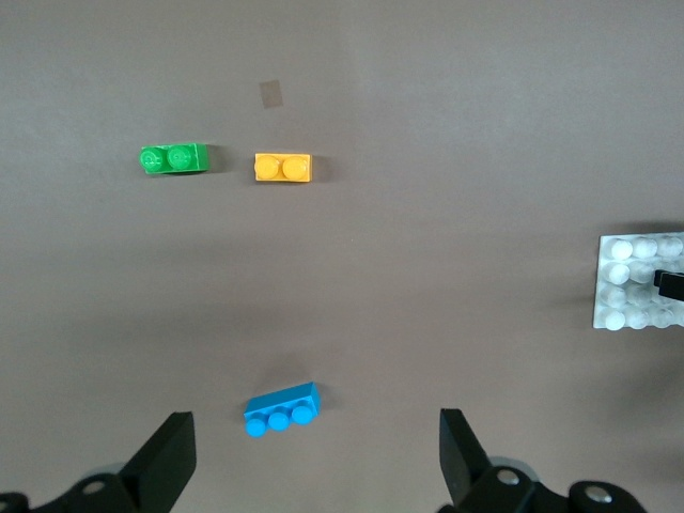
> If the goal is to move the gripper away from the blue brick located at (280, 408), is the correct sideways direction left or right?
Right
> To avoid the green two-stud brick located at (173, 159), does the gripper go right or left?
Right
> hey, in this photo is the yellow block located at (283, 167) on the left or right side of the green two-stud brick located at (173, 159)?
Right
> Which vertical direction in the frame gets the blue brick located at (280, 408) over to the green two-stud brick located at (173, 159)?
Up
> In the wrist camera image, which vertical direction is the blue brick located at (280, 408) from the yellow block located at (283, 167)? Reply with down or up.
Down
